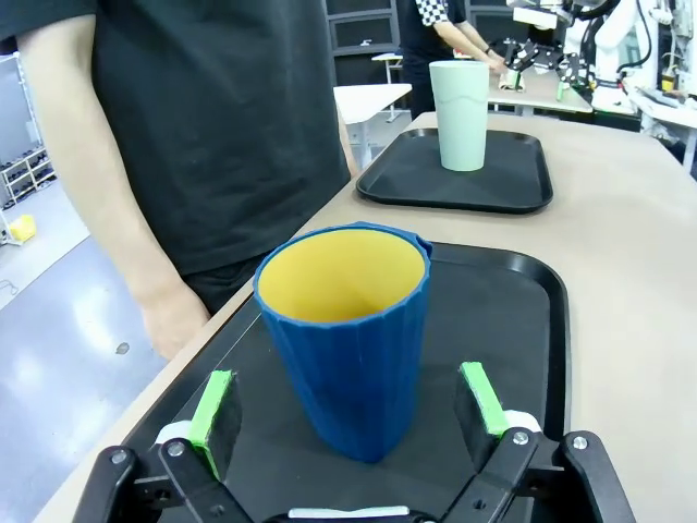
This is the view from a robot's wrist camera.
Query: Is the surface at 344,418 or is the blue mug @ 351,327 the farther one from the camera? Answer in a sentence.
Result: Of the surface at 344,418 and the blue mug @ 351,327, the one sitting further away is the surface at 344,418.
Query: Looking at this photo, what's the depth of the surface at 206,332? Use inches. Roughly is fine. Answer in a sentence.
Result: The surface at 206,332 has a depth from the camera of 13 inches.
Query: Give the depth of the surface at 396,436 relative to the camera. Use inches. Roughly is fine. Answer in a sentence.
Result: The distance between the lens and the surface at 396,436 is 8 inches.
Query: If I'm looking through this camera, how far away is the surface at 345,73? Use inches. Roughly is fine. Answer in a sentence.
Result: The estimated depth of the surface at 345,73 from the camera is 197 inches.
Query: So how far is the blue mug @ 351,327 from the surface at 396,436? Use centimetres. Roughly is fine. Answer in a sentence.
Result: The blue mug @ 351,327 and the surface at 396,436 are 11 centimetres apart.
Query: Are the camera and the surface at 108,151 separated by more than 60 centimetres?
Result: No.
